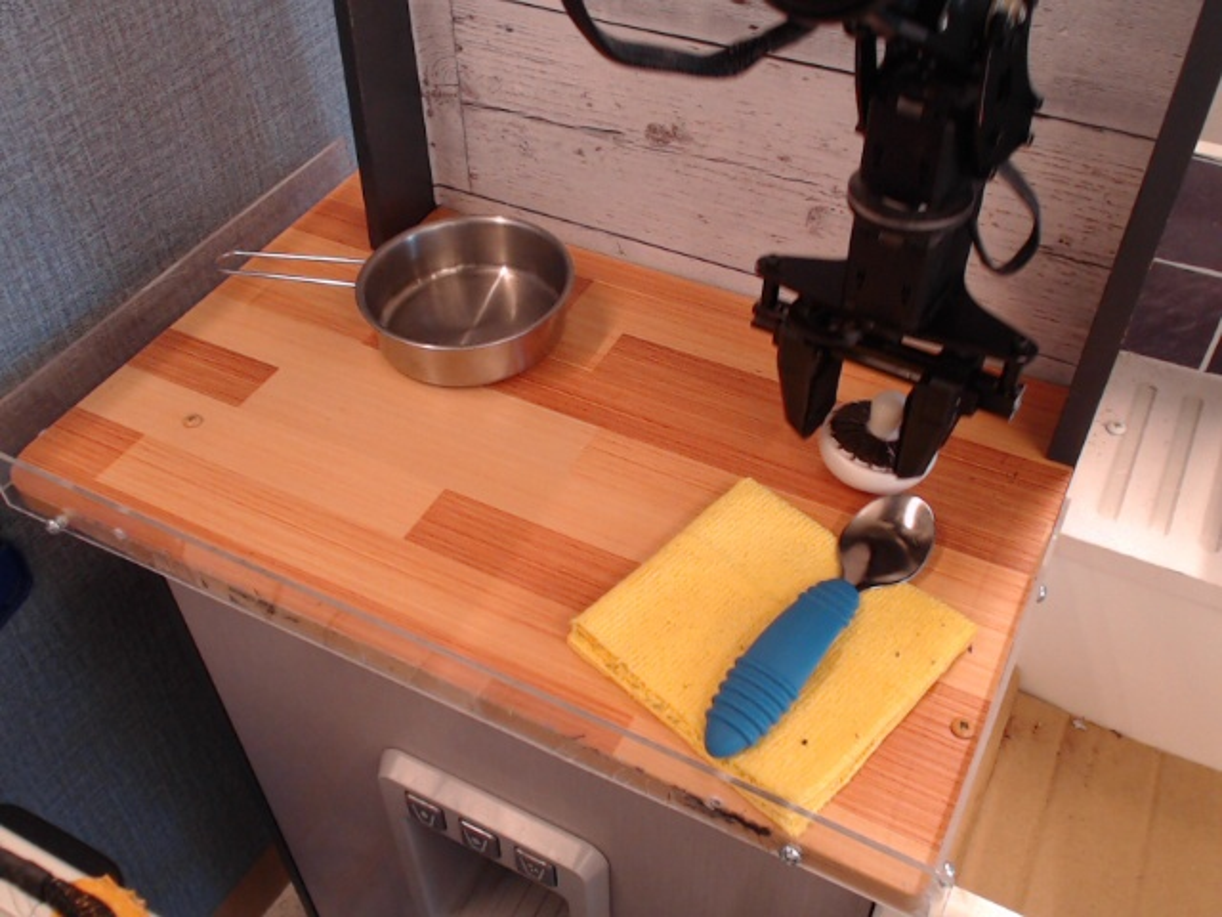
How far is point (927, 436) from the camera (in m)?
0.415
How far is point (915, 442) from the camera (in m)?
0.421
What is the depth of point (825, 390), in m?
0.455
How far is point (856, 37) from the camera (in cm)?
34.5
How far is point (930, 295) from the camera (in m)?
0.390
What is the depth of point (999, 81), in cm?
33.0
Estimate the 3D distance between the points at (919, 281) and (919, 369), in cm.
4.1
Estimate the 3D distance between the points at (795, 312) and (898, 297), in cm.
4.7
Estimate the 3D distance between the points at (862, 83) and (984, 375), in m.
0.112
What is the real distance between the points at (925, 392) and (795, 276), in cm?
6.2
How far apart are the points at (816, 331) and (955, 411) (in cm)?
5.8
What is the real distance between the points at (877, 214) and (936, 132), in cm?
3.1
